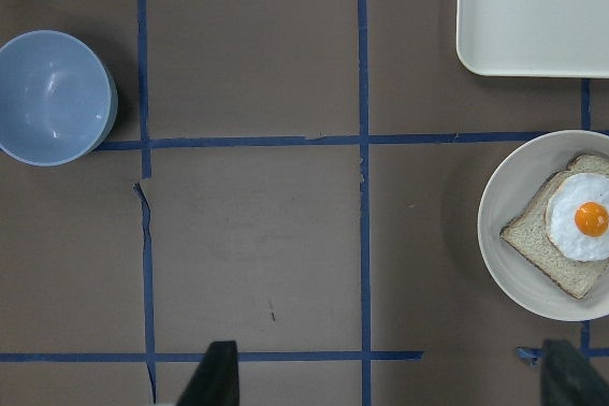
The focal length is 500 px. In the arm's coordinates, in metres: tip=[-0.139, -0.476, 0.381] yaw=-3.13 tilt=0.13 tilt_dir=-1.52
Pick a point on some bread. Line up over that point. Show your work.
Bread: at (576, 277)
Where the gripper would land: (363, 233)
Gap right in the image ≈ 0.220 m
Gap up in the image ≈ -0.049 m
Image right, in the arm's axes = (cos(yaw), sin(yaw)) = (cos(-3.13), sin(-3.13)) = (-1.000, -0.012)
Image up, in the arm's axes = (-sin(yaw), cos(yaw)) = (0.012, -1.000)
Move = gap right × image right + gap up × image up = 0.220 × (-1.000, -0.012) + (-0.049) × (0.012, -1.000) = (-0.221, 0.046) m
Goal = tip + move = (-0.139, -0.476) + (-0.221, 0.046) = (-0.360, -0.430) m
Length of the move = √((-0.221)² + 0.046²) = 0.226 m
Lined up before the move (within 0.02 m)? 0.226 ≥ 0.02, so no
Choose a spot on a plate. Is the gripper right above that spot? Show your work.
Plate: at (542, 156)
Where the gripper would land: (363, 233)
Gap right in the image ≈ 0.191 m
Gap up in the image ≈ 0.080 m
Image right, in the arm's axes = (cos(yaw), sin(yaw)) = (cos(-3.13), sin(-3.13)) = (-1.000, -0.012)
Image up, in the arm's axes = (-sin(yaw), cos(yaw)) = (0.012, -1.000)
Move = gap right × image right + gap up × image up = 0.191 × (-1.000, -0.012) + 0.080 × (0.012, -1.000) = (-0.190, -0.082) m
Goal = tip + move = (-0.139, -0.476) + (-0.190, -0.082) = (-0.329, -0.558) m
Length of the move = √((-0.190)² + (-0.082)²) = 0.207 m
Lined up (within 0.02 m)? 0.207 ≥ 0.02, so no
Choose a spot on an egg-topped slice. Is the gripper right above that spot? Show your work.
Egg-topped slice: at (591, 218)
Where the gripper would land: (363, 233)
Gap right in the image ≈ 0.231 m
Gap up in the image ≈ 0.013 m
Image right, in the arm's axes = (cos(yaw), sin(yaw)) = (cos(-3.13), sin(-3.13)) = (-1.000, -0.012)
Image up, in the arm's axes = (-sin(yaw), cos(yaw)) = (0.012, -1.000)
Move = gap right × image right + gap up × image up = 0.231 × (-1.000, -0.012) + 0.013 × (0.012, -1.000) = (-0.231, -0.016) m
Goal = tip + move = (-0.139, -0.476) + (-0.231, -0.016) = (-0.370, -0.492) m
Length of the move = √((-0.231)² + (-0.016)²) = 0.232 m
Lined up (within 0.02 m)? 0.232 ≥ 0.02, so no
